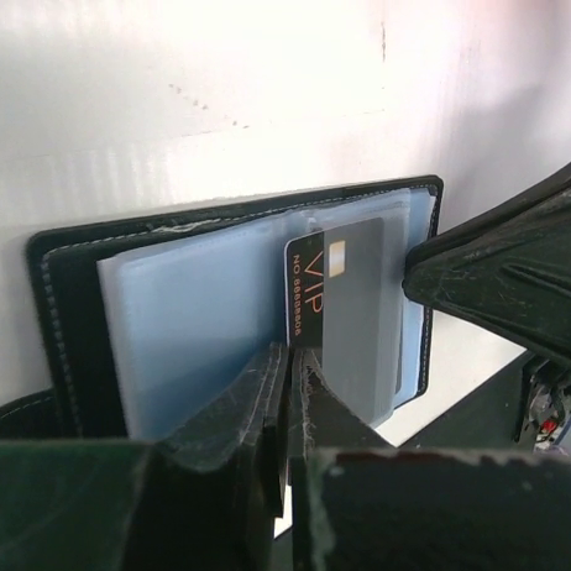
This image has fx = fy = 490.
- Is the card holder at pixel [63, 256] sitting left or right of the fingertips? Return JSON.
- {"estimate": "left"}
- Give the depth of the card holder at pixel [63, 256] relative to the camera. (in inches) Return JSON.
- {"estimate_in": 4.4}
